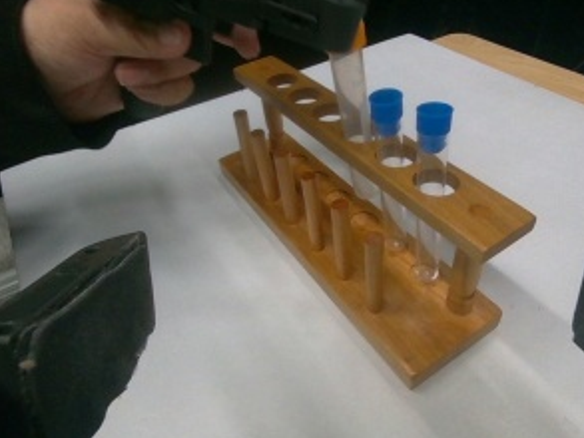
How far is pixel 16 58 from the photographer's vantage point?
0.24 metres

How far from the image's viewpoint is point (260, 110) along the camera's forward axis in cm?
46.5

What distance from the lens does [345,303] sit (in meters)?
0.25

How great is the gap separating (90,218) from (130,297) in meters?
0.30

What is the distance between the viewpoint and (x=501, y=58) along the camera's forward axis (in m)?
0.54

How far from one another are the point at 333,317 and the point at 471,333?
79mm

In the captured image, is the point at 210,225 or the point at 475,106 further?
the point at 475,106

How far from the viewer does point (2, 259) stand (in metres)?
1.29

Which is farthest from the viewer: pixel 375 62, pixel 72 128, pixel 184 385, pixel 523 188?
pixel 375 62

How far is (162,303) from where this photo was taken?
11.16 inches

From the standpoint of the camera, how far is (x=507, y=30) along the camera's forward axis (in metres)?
1.38

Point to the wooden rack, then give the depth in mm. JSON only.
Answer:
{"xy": [365, 216], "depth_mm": 301}

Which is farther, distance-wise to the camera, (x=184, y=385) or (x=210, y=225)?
(x=210, y=225)

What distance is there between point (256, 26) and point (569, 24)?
4.803ft

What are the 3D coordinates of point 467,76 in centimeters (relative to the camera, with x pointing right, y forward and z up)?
(19.4, 46.9, 15.8)

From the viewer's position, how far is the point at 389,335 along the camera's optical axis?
0.23m

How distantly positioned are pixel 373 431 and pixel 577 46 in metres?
1.50

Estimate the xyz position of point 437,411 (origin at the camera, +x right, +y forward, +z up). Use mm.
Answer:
(73, 212, -97)
